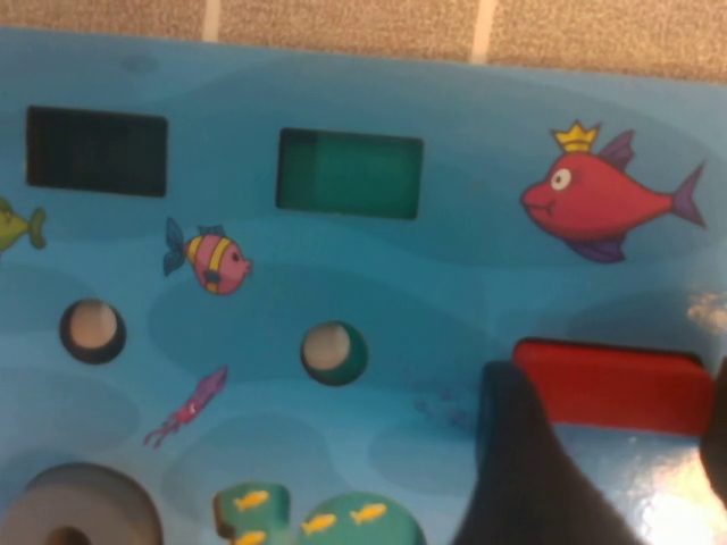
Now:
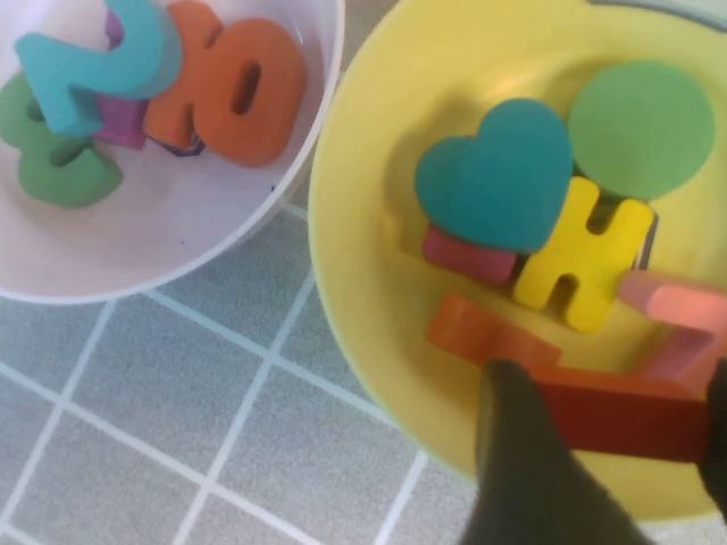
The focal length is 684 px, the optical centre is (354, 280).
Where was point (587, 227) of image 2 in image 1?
out of view
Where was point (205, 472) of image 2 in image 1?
out of view
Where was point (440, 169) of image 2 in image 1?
out of view
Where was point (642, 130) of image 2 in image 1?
out of view
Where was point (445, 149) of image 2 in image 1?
out of view
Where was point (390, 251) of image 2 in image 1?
out of view
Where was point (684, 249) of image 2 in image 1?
out of view
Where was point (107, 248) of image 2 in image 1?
out of view
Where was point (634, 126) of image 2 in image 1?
out of view
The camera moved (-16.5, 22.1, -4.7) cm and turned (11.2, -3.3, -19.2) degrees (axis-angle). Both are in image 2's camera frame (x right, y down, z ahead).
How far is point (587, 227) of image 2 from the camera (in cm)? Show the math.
Same point in image 1: out of view, so can't triangulate
Estimated depth ≈ 17.0 cm
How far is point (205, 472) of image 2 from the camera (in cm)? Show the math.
Same point in image 1: out of view, so can't triangulate
Estimated depth ≈ 19.0 cm
